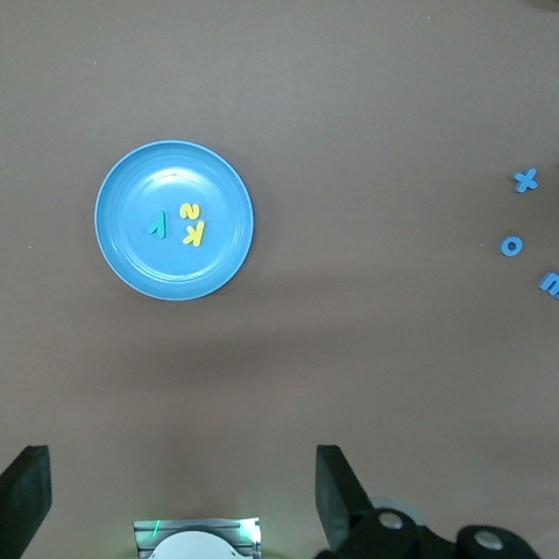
1. How much space is there between your fingertips and the blue plate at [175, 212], in centimetres? A rough figure will do. Number only.
44
